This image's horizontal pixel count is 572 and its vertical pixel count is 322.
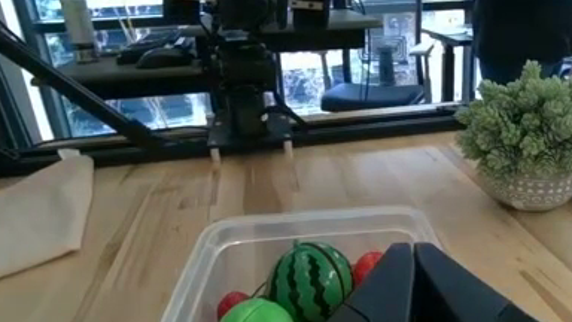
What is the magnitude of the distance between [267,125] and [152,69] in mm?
524

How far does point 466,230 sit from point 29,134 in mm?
681

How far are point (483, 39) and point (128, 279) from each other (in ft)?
4.170

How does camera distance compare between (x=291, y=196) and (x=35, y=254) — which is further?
(x=291, y=196)

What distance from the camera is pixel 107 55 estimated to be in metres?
1.402

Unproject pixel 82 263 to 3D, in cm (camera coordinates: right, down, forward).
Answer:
(-18.8, 9.7, 48.7)

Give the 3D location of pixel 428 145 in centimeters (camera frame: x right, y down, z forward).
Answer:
(21.6, -2.4, 71.3)

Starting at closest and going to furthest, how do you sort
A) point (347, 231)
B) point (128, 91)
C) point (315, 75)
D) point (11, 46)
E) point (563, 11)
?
point (347, 231), point (11, 46), point (128, 91), point (563, 11), point (315, 75)

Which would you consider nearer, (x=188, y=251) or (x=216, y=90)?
(x=188, y=251)

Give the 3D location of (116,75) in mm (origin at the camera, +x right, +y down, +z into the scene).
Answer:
(-371, -191, 1170)

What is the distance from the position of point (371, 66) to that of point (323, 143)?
6.242 ft

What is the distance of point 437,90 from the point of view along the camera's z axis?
2502 mm

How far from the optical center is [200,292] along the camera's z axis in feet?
1.070

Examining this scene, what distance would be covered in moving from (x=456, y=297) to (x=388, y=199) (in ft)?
1.592

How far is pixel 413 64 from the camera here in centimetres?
250.2

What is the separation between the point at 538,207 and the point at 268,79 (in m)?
0.418

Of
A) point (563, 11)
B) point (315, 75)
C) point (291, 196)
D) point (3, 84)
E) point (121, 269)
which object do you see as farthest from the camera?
point (315, 75)

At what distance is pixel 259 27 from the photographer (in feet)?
2.004

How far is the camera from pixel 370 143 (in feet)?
2.448

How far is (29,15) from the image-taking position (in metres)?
2.933

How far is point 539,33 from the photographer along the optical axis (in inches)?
52.29

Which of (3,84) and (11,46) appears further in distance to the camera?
(3,84)

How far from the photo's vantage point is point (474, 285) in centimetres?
7.8
